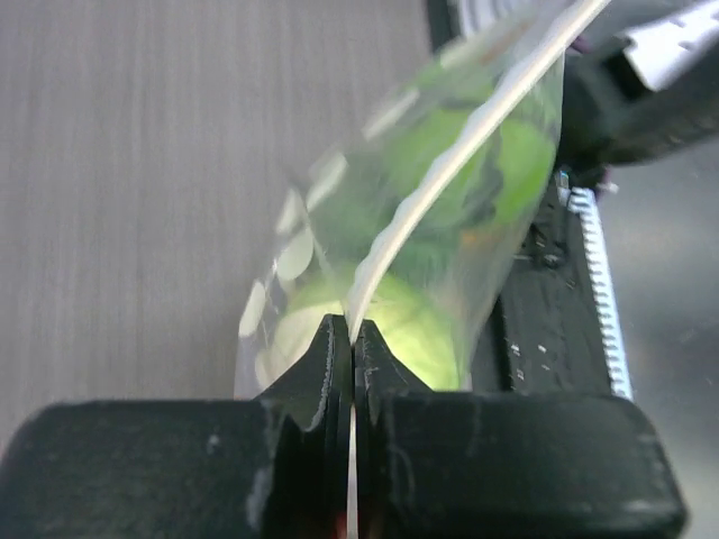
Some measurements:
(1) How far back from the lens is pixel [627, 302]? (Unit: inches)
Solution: ~17.9 inches.
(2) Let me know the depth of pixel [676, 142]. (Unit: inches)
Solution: ~11.8 inches.
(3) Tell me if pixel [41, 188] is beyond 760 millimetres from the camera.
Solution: No.
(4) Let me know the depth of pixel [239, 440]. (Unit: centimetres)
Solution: ~3.2 centimetres.
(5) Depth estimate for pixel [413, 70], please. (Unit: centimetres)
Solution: ~46.4 centimetres.
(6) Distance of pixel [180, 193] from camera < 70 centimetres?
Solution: Yes.
